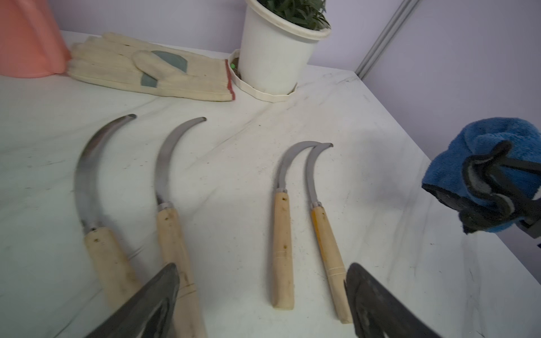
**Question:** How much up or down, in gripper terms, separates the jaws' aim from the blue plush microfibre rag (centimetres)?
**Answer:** Estimate: 1.2 cm up.

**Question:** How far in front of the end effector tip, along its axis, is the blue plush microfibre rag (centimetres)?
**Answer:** 17.8 cm in the pointing direction.

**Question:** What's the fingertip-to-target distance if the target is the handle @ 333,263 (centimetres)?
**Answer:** My estimate: 17.7 cm.

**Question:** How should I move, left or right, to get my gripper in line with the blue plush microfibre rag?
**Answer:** It's right for the blue plush microfibre rag.

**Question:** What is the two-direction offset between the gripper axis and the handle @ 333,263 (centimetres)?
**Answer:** The gripper should go 8.4 cm right and 12.1 cm down.

